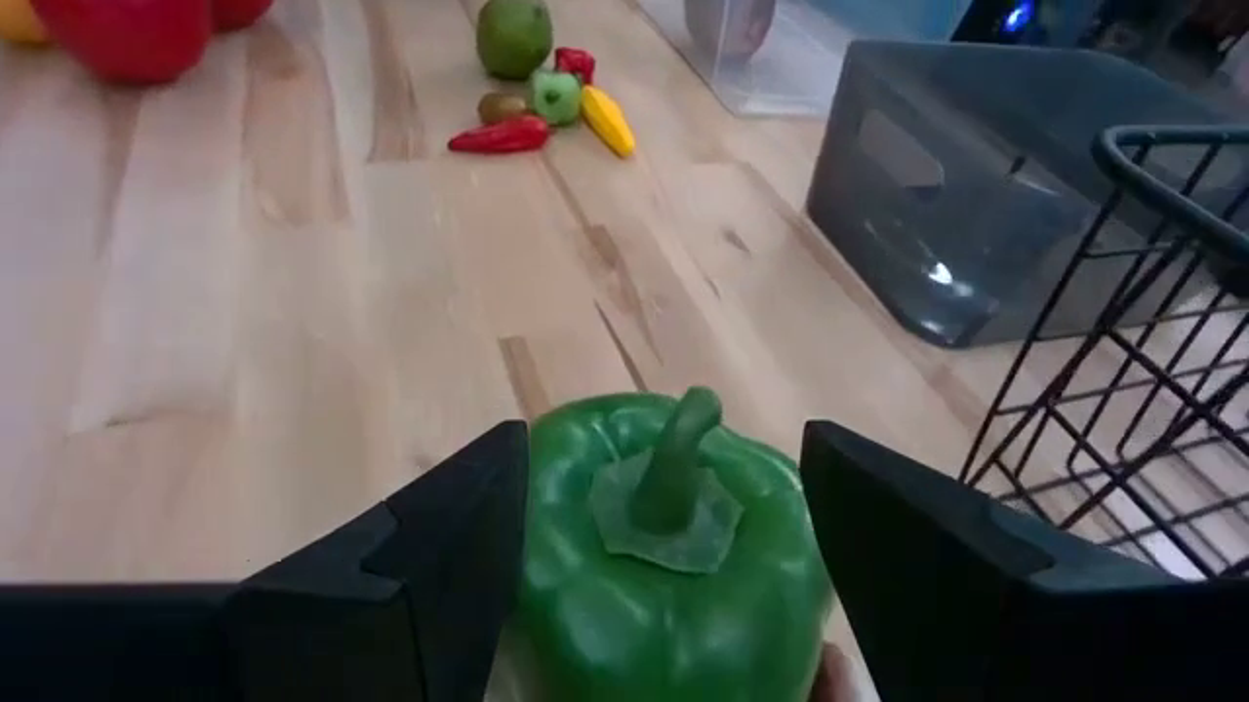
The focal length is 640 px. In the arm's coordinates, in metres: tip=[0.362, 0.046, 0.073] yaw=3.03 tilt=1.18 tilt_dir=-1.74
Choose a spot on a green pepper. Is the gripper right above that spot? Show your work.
Green pepper: at (674, 607)
Going straight down, the gripper lands at: (677, 467)
Error right in the picture ≈ 0.000 m
Error up in the picture ≈ -0.021 m
Picture right, in the arm's axes = (cos(yaw), sin(yaw)) = (cos(3.03), sin(3.03)) = (-0.994, 0.111)
Picture up, in the arm's axes = (-sin(yaw), cos(yaw)) = (-0.111, -0.994)
Move = error right * picture right + error up * picture up = 0.000 * (-0.994, 0.111) + (-0.021) * (-0.111, -0.994) = (0.002, 0.021) m
Target = tip + move = (0.362, 0.046) + (0.002, 0.021) = (0.364, 0.067) m
Length of the move = sqrt(0.002^2 + 0.021^2) = 0.021 m
Lined up (within 0.02 m)? 0.021 >= 0.02, so no
